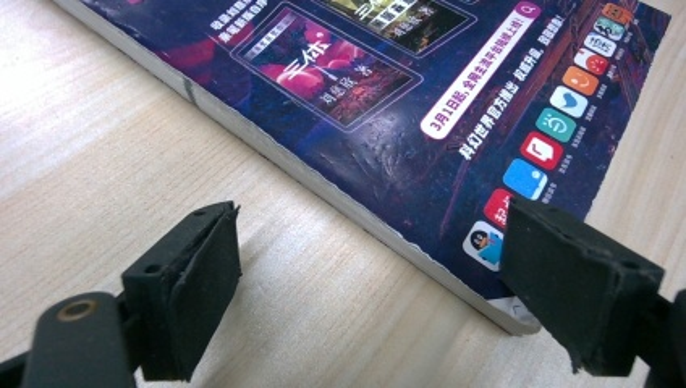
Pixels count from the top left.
From the camera's viewpoint, is the spot at [508, 173] closer in than the spot at [102, 41]? Reply YES or NO.
Answer:
YES
Need to know if the spot at [607, 193] is further from the camera than the spot at [355, 356]. Reply YES or NO.
Answer:
YES
